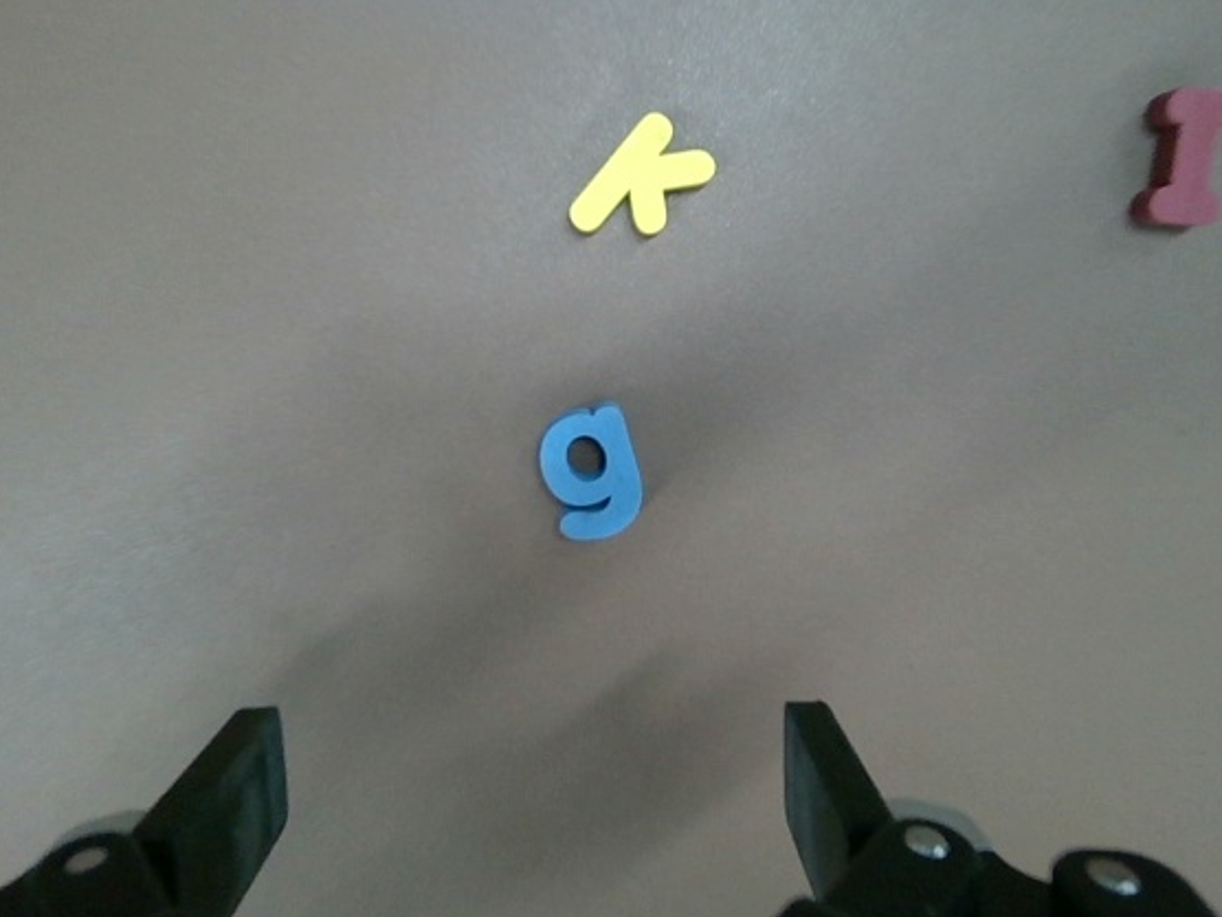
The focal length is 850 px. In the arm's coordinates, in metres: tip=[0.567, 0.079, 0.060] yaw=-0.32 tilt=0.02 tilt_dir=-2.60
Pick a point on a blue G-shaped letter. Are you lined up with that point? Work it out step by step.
Blue G-shaped letter: at (603, 500)
Going straight down, the gripper lands at: (552, 597)
Error right in the picture ≈ 0.014 m
Error up in the picture ≈ 0.028 m
Picture right, in the arm's axes = (cos(yaw), sin(yaw)) = (cos(-0.32), sin(-0.32)) = (0.949, -0.315)
Picture up, in the arm's axes = (-sin(yaw), cos(yaw)) = (0.315, 0.949)
Move = error right × picture right + error up × picture up = 0.014 × (0.949, -0.315) + 0.028 × (0.315, 0.949) = (0.022, 0.022) m
Target = tip + move = (0.567, 0.079) + (0.022, 0.022) = (0.589, 0.101) m
Distance to move = √(0.022² + 0.022²) = 0.031 m
Lined up (within 0.02 m)? 0.031 ≥ 0.02, so no
